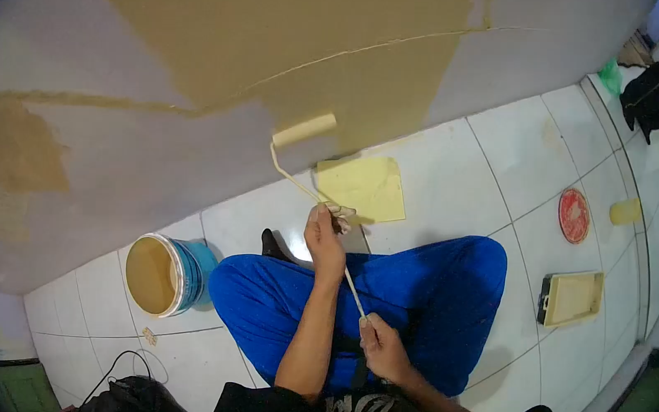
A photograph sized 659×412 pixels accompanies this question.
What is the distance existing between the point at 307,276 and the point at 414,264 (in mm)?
217

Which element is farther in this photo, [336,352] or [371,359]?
[336,352]

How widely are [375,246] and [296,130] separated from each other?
33.5 cm

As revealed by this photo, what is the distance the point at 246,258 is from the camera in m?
0.43

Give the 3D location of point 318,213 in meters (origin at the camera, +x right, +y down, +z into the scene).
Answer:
(-0.017, 0.012, 0.412)

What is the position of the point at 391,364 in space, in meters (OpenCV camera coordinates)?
(0.095, 0.248, 0.330)

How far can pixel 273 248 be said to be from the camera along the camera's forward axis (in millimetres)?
571

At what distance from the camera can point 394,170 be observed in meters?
0.62

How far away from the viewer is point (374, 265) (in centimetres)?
52.1

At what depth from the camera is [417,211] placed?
0.60 meters

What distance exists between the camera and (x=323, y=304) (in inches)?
14.75

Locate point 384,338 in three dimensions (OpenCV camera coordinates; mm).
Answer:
(85, 209, 352)

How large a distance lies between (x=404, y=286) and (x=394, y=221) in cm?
17.5

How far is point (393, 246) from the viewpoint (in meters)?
0.59

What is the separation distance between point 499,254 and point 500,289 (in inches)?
3.01

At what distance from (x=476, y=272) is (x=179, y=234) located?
0.77 m

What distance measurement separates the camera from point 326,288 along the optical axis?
378 mm

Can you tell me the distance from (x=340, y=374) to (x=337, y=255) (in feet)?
0.75

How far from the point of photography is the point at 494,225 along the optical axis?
578 mm
